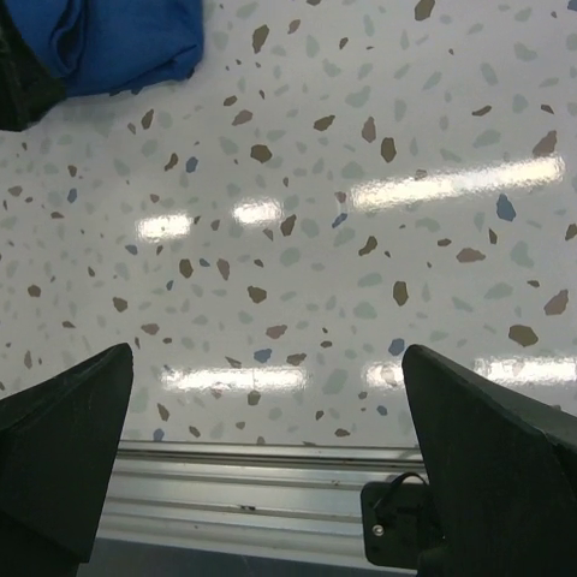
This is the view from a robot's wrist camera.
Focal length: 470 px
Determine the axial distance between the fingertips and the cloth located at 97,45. Looking down the gripper's axis, the fingertips are behind the cloth located at 97,45 by 37.5cm.
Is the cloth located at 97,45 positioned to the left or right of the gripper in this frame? To reach the cloth located at 97,45, the hand has to go left.
